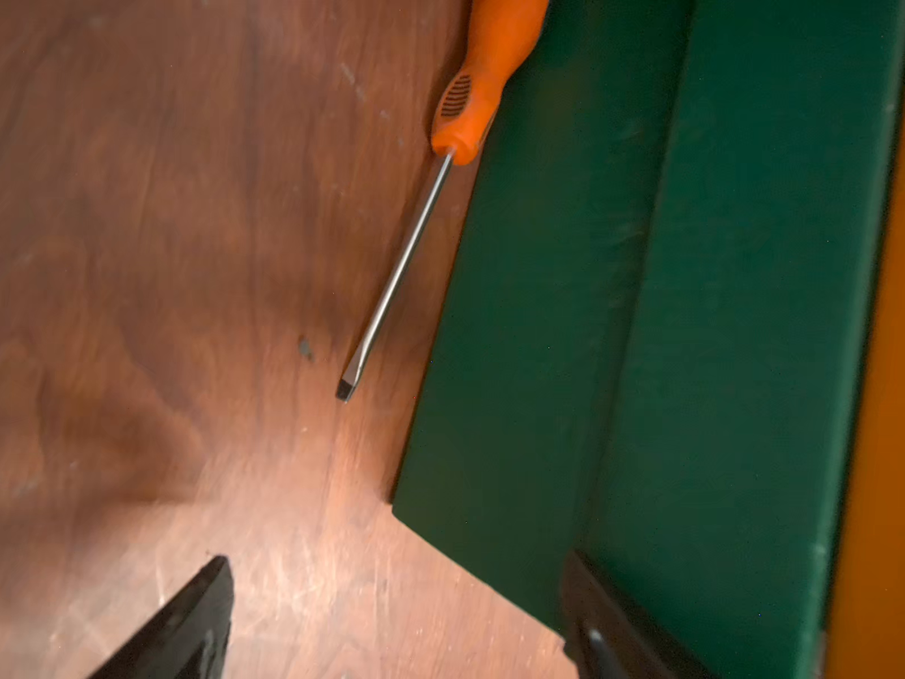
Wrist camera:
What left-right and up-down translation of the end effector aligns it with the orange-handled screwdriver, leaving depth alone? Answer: Before approaching the orange-handled screwdriver, the arm must first move 3.9cm right and 12.5cm up.
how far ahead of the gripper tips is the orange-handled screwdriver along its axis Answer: Looking down the gripper's axis, the fingertips are behind the orange-handled screwdriver by 11.5cm.
